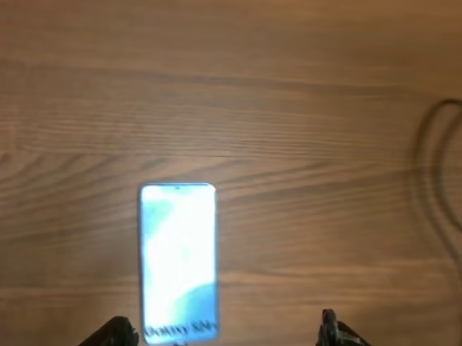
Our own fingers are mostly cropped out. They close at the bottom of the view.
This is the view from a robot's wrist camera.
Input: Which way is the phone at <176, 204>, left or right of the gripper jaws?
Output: For the phone at <176, 204>, it's left.
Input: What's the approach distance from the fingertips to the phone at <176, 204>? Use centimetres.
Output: 27.5 centimetres from the fingertips.
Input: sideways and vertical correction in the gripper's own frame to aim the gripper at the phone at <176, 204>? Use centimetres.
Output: You'd move 5.5 centimetres left and 10.1 centimetres down.
